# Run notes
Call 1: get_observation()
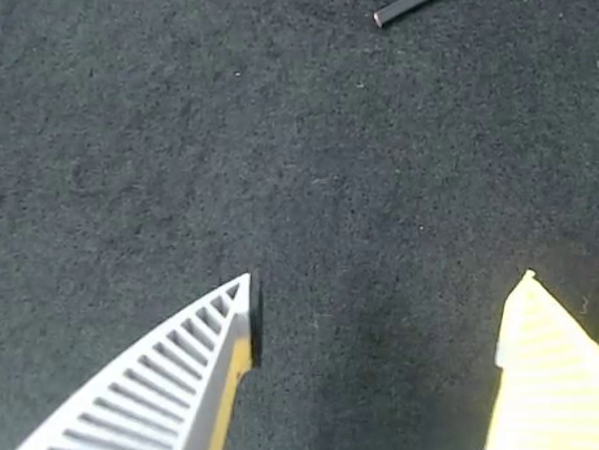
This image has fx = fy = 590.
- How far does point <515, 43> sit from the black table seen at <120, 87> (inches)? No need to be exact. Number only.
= 5
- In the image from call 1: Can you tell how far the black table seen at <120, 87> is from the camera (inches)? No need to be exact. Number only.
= 7
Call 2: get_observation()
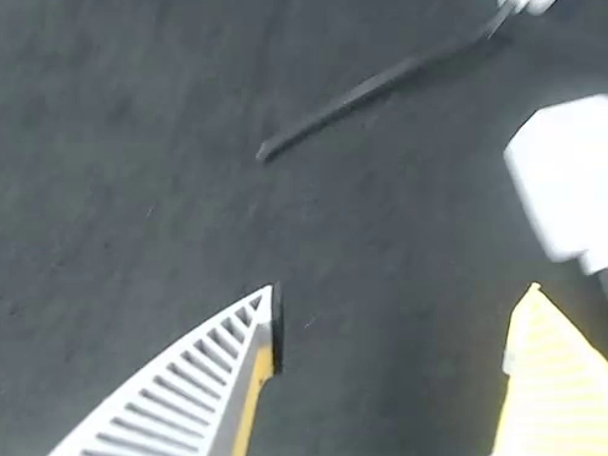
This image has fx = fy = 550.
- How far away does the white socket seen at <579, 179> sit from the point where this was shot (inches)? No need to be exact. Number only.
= 7
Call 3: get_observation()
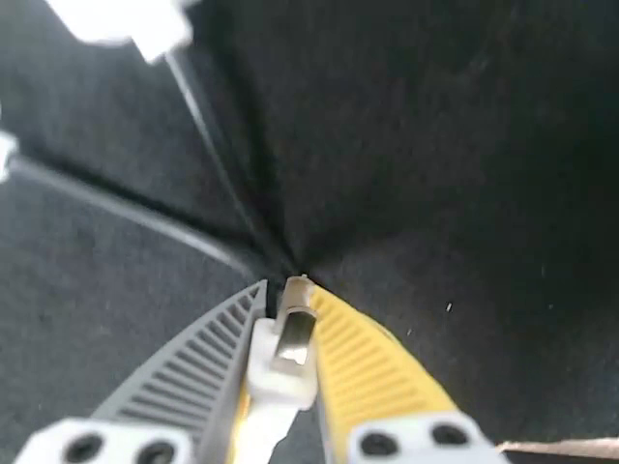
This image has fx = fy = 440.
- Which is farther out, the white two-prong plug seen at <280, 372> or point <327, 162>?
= point <327, 162>
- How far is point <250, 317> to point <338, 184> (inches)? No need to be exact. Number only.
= 2
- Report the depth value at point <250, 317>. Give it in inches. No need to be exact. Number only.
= 4
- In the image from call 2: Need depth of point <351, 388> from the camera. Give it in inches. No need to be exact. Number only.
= 7
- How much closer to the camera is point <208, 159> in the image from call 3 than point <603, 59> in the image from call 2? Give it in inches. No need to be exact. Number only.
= 4
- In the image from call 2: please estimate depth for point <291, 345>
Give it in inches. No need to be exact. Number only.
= 7
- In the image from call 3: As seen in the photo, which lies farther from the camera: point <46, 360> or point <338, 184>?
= point <46, 360>
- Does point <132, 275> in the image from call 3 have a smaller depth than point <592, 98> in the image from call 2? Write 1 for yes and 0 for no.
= 1
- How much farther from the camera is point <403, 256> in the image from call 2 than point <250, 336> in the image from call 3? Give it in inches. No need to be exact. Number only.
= 4
